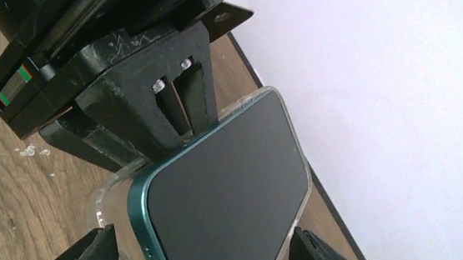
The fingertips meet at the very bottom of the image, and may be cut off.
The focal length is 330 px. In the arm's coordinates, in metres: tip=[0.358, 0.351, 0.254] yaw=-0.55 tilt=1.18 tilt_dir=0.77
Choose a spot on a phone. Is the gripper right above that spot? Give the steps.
Phone: pixel (215, 211)
Going straight down, the gripper lands at: (194, 258)
Gap right in the picture ≈ 0.009 m
Gap up in the picture ≈ 0.018 m
Picture right, in the arm's axes = (cos(yaw), sin(yaw)) = (cos(-0.55), sin(-0.55)) = (0.853, -0.523)
Picture up, in the arm's axes = (-sin(yaw), cos(yaw)) = (0.523, 0.853)
Move = gap right × picture right + gap up × picture up = 0.009 × (0.853, -0.523) + 0.018 × (0.523, 0.853) = (0.017, 0.011) m
New position = tip + move = (0.358, 0.351) + (0.017, 0.011) = (0.375, 0.362) m
Length of the move = √(0.017² + 0.011²) = 0.02025 m
Lined up (within 0.02 m)? 0.02025 ≥ 0.02, so no
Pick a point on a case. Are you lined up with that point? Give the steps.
Case: pixel (108, 203)
Going straight down, the gripper lands at: (194, 258)
Gap right in the picture ≈ -0.027 m
Gap up in the picture ≈ 0.016 m
Picture right, in the arm's axes = (cos(yaw), sin(yaw)) = (cos(-0.55), sin(-0.55)) = (0.853, -0.523)
Picture up, in the arm's axes = (-sin(yaw), cos(yaw)) = (0.523, 0.853)
Move = gap right × picture right + gap up × picture up = -0.027 × (0.853, -0.523) + 0.016 × (0.523, 0.853) = (-0.015, 0.028) m
New position = tip + move = (0.358, 0.351) + (-0.015, 0.028) = (0.343, 0.379) m
Length of the move = √((-0.015)² + 0.028²) = 0.032 m
Lined up (within 0.02 m)? 0.032 ≥ 0.02, so no
